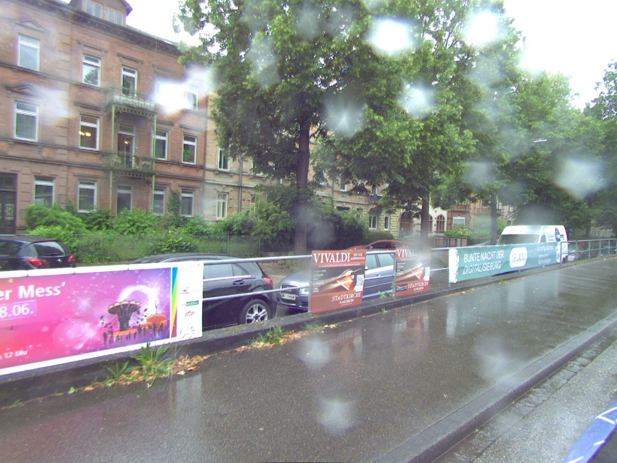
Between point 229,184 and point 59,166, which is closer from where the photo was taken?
point 59,166

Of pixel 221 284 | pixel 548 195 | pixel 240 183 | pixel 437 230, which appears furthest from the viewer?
pixel 437 230

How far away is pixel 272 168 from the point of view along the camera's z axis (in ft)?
64.6

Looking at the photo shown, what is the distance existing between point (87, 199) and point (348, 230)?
1705 cm

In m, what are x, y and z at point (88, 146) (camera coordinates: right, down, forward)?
(-15.62, -5.82, 26.88)

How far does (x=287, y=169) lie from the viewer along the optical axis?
16359mm

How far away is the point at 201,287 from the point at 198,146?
22.6 m

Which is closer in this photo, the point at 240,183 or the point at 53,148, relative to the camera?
the point at 53,148

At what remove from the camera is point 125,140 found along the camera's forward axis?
26.3 m

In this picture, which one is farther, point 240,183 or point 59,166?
point 240,183

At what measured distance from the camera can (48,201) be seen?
2162 centimetres

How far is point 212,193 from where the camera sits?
1094 inches

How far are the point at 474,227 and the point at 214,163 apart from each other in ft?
134

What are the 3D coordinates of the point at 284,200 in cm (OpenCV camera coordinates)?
(-99, -123, 1589)

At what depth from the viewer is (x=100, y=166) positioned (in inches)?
885

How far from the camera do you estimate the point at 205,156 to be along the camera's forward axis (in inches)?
1070

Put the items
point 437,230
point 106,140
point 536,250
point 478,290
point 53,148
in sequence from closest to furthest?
point 478,290 → point 536,250 → point 53,148 → point 106,140 → point 437,230

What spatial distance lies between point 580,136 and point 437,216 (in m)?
21.4

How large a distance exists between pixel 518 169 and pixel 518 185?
3.84ft

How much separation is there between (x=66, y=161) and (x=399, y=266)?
21561 millimetres

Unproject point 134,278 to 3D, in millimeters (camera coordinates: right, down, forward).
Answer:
(-1690, 442, 3690)

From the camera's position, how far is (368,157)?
1255 cm

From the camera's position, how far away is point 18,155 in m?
19.8
